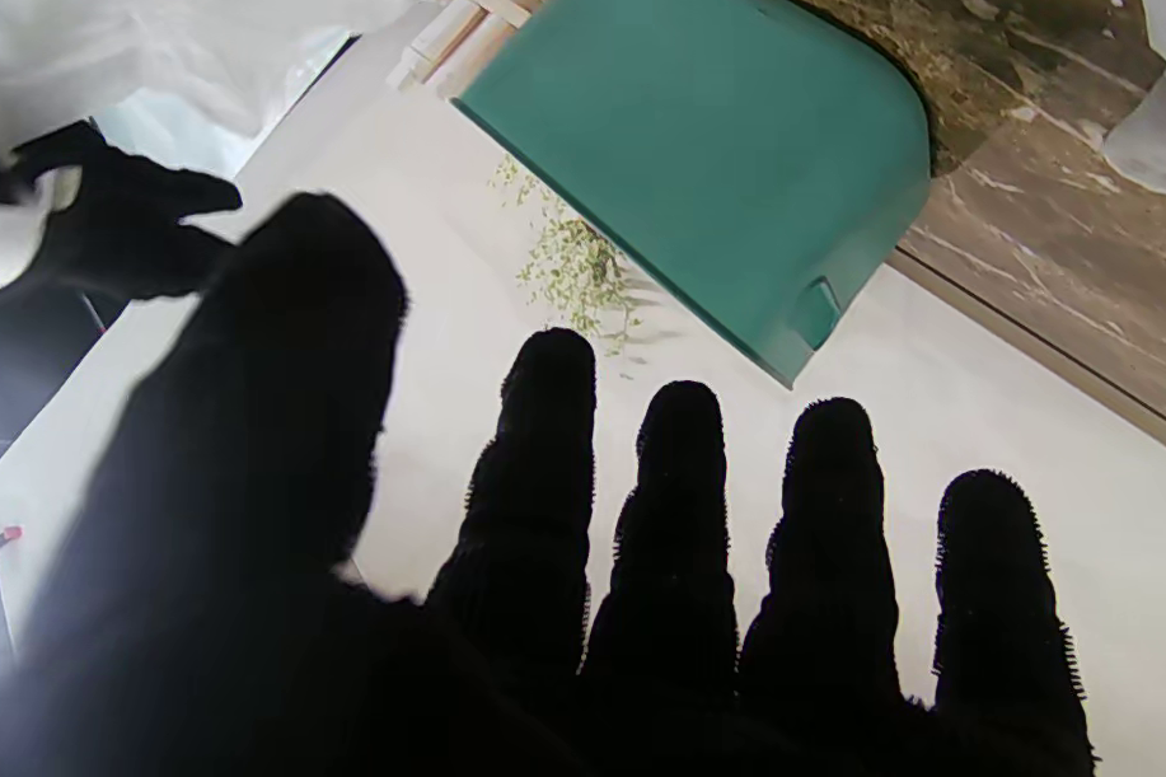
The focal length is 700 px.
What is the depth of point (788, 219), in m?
0.31
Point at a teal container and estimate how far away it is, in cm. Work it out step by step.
Location: (716, 123)
Edge pixels: (620, 247), (818, 16)
Size in the image = √((818 − 620)² + (247 − 16)²) = 304 px
Real size ≈ 14.1 cm
Depth = focal length × real size / size in the image = 700 × 14.1 / 304 = 32.5 cm
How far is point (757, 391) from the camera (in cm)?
67.5
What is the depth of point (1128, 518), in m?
0.51
